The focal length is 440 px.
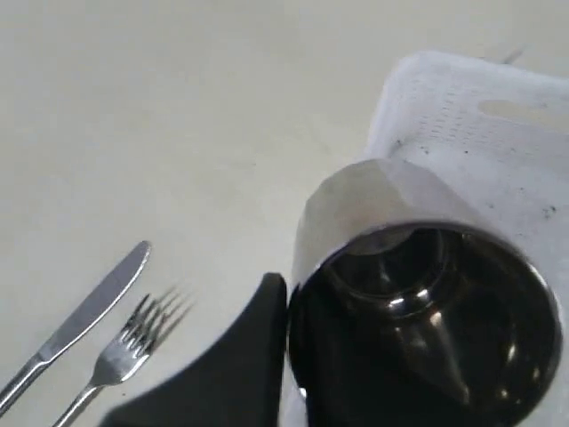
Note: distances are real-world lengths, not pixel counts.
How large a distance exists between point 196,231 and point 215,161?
0.050 meters

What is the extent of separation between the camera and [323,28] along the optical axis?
31.1cm

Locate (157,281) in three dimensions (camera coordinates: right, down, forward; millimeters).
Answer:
(-83, 57, 291)

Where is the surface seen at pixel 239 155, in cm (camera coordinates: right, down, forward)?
(-3.0, -2.8, 30.1)

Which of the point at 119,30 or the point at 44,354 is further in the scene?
the point at 119,30

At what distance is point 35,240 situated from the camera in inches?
12.22

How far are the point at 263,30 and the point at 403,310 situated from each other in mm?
231

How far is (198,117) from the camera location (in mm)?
312

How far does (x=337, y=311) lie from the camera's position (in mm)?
94

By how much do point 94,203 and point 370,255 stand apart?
21.6 cm

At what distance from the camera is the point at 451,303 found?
157mm

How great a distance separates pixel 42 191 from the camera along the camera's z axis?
31.8 cm

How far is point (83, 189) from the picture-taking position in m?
0.314

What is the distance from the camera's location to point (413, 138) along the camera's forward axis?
0.932ft

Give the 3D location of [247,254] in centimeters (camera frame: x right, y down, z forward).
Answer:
(-2.3, 3.8, 28.5)

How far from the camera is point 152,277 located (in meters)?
0.292

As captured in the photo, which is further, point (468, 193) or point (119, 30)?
point (119, 30)

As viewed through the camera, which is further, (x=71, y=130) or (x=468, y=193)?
(x=71, y=130)

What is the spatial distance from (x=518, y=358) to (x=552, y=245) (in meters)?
0.154

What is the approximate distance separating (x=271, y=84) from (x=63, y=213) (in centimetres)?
17.3

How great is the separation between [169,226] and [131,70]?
0.124 m
